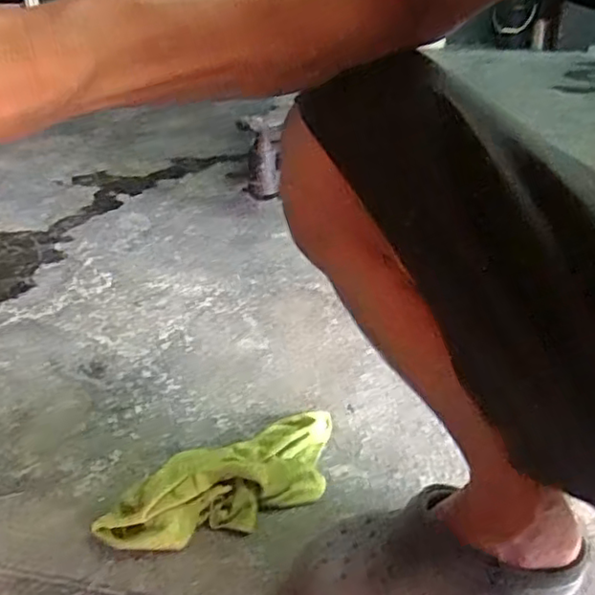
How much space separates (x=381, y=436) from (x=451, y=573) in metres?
0.257

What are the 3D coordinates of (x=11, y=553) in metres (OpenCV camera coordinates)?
(-0.293, 0.262, 0.639)

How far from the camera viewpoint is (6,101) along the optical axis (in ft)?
0.717

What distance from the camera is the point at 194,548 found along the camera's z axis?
0.637 metres

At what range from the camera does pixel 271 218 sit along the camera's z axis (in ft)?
5.110

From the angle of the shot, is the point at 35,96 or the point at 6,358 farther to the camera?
the point at 6,358

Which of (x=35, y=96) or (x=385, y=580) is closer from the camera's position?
(x=35, y=96)

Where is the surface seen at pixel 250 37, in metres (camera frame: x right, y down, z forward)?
(-0.021, -0.117, 0.282)

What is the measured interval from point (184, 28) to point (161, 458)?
23.71 inches

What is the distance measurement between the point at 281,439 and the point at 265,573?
18.4cm

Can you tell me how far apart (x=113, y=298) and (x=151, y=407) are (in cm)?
37.3

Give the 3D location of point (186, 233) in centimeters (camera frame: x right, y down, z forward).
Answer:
(-26.7, -15.2, 149.4)

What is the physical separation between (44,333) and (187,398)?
33.8 cm

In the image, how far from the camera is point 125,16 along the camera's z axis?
246mm

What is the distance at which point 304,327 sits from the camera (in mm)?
1056

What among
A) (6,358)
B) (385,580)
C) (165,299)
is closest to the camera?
(385,580)

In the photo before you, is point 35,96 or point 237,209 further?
point 237,209

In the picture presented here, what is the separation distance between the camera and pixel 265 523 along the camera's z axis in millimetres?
666

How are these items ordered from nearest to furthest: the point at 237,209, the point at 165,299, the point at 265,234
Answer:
the point at 165,299 → the point at 265,234 → the point at 237,209

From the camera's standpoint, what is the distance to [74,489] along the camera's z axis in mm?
722

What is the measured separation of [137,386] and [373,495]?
388 millimetres

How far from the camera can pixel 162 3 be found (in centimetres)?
25.6

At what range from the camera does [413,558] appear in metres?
0.560
